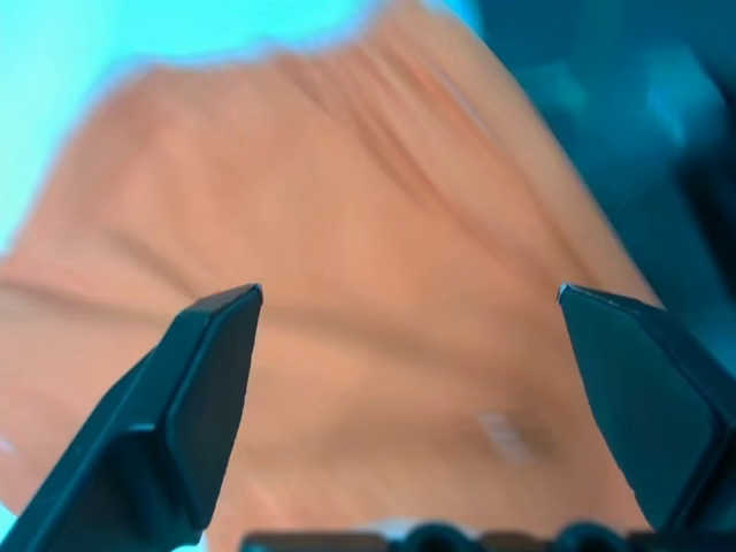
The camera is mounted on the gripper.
How far off is pixel (261, 83) from whoever took this picture? Measure in inches.

That's 13.4 inches.

Which of these is closer to the viewer: pixel (201, 307) or pixel (285, 145)?

It looks like pixel (201, 307) is nearer.

Would you say pixel (726, 401) lies more than 5 inches from where the camera is? True or false?

false

Is pixel (222, 317) nearer to the camera than pixel (293, 178), or the other way round?

That's pixel (222, 317).

